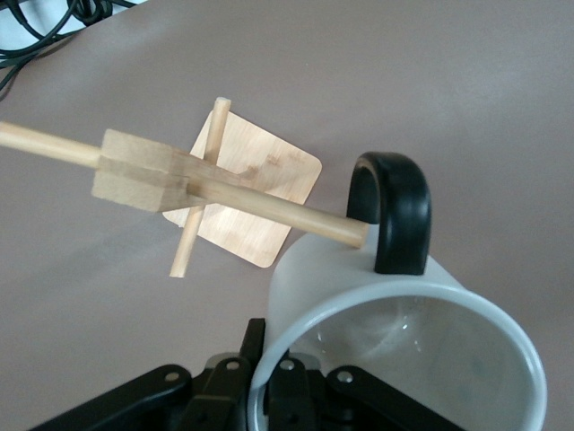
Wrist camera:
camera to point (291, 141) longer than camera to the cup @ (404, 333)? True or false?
true

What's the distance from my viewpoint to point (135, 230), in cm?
46.6 cm.

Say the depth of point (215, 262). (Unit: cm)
47.1 cm, roughly.

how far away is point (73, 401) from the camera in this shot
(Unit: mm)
Approximately 482 mm.

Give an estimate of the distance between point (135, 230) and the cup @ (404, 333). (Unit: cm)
I'd say 39.1 cm.

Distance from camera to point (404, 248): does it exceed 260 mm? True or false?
false

